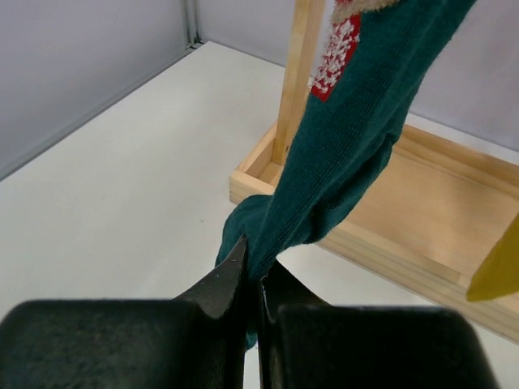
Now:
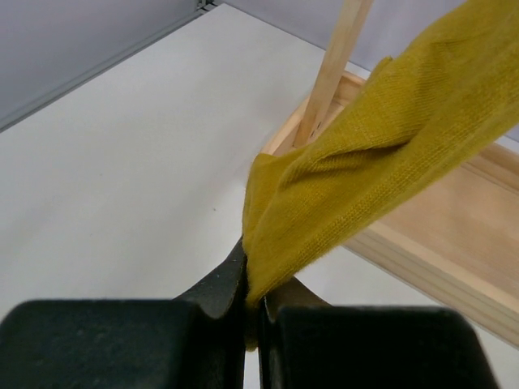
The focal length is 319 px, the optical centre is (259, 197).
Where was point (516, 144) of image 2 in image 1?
[485, 143]
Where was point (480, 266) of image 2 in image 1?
[447, 255]
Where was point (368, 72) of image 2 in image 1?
hidden
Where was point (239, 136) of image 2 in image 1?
[223, 156]
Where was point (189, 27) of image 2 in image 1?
[178, 65]
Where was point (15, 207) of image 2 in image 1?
[32, 229]
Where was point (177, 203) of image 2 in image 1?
[169, 217]
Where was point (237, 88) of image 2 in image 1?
[221, 114]
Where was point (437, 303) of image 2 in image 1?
[406, 290]
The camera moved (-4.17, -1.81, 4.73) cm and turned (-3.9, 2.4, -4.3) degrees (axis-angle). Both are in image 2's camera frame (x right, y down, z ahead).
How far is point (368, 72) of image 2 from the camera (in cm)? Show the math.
In image 1: hidden, so can't triangulate
Depth by eye ≈ 56.8 cm
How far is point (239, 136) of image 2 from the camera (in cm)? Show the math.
In image 1: (223, 156)
Lens distortion: small
With the camera's turn undone = (223, 156) rotated by (3.9, -2.4, 4.3) degrees = (213, 130)
Disparity in x = 213 - 239 = -26 px
Pixels from centre = 213 - 259 = -46 px
Depth = (focal length * move right - pixels from centre * move ahead) / disparity = (319 * (-4.17) - (-46) * 4.73) / (-26) = (-1330.23 - (-217.58)) / (-26) = -1112.65 / (-26) = 42.8 cm
